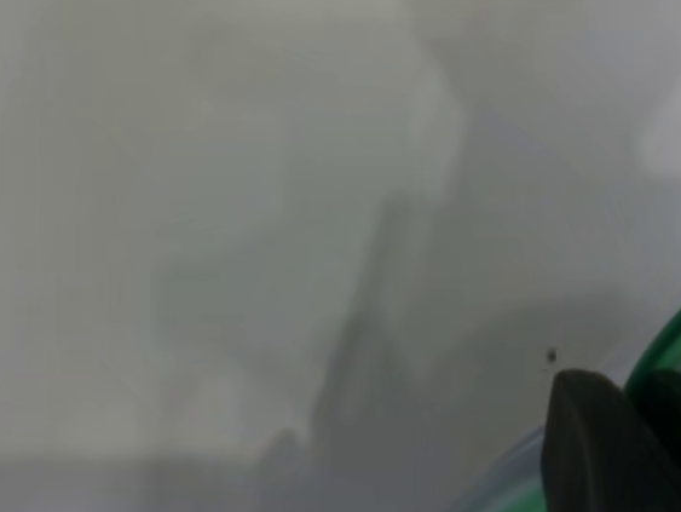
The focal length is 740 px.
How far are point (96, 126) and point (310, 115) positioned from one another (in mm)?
76

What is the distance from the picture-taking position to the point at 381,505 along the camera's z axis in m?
0.24

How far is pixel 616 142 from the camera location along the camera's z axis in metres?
0.31

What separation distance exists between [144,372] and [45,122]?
0.296 ft

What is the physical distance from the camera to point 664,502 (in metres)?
0.09

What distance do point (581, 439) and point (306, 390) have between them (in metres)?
0.14

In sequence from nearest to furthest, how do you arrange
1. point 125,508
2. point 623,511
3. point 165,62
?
1. point 623,511
2. point 125,508
3. point 165,62

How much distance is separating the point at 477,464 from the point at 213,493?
0.296ft

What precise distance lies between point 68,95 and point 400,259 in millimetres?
129

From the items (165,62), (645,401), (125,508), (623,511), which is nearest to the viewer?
(623,511)

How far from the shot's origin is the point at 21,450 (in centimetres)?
21.7

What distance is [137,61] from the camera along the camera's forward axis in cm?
26.5

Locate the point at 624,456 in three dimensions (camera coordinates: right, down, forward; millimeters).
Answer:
(37, 26, 98)

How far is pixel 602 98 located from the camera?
0.32 m

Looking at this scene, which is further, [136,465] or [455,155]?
[455,155]

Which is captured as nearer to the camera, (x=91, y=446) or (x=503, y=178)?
(x=91, y=446)

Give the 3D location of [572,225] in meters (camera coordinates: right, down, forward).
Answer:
(0.092, -0.012, 0.296)

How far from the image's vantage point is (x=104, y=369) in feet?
0.76

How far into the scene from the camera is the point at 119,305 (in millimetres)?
238

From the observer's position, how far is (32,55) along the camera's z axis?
0.25 m

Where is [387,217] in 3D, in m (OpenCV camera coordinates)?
(0.017, -0.014, 0.273)

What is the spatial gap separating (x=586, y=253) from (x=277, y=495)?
0.15 metres

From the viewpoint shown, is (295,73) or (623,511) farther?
(295,73)
